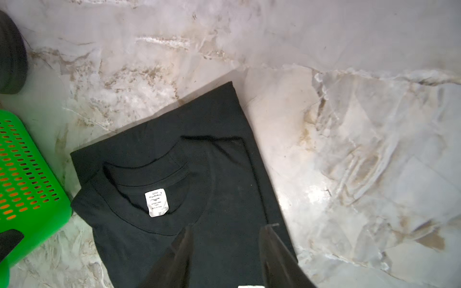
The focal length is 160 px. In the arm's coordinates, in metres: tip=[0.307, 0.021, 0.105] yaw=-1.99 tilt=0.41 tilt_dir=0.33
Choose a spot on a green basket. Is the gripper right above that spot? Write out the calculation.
Green basket: at (36, 211)
Spot straight below the gripper: (249, 180)
Gap right in the picture ≈ -0.295 m
Gap up in the picture ≈ -0.063 m
Picture right, in the arm's axes = (cos(yaw), sin(yaw)) = (cos(-1.99), sin(-1.99)) = (-0.407, -0.913)
Picture up, in the arm's axes = (-sin(yaw), cos(yaw)) = (0.913, -0.407)
Move = gap right · picture right + gap up · picture up = -0.295 · (-0.407, -0.913) + (-0.063) · (0.913, -0.407) = (0.063, 0.295) m
Target = tip + move = (0.307, 0.021) + (0.063, 0.295) = (0.370, 0.316) m
Length of the move = √(0.063² + 0.295²) = 0.302 m
Lined up (within 0.02 m)? 0.302 ≥ 0.02, so no
